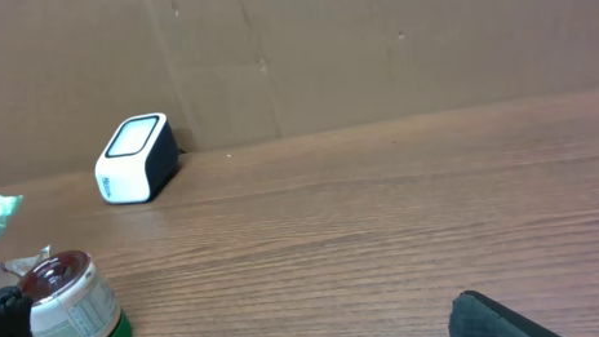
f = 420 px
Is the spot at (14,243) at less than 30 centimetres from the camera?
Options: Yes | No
No
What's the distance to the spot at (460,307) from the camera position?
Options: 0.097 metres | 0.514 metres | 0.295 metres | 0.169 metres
0.097 metres
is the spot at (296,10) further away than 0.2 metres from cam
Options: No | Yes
Yes
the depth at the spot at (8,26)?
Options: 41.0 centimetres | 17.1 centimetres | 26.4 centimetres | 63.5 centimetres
63.5 centimetres
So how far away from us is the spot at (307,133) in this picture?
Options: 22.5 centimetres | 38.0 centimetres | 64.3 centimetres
64.3 centimetres
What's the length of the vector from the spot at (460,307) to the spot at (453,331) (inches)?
0.3 inches
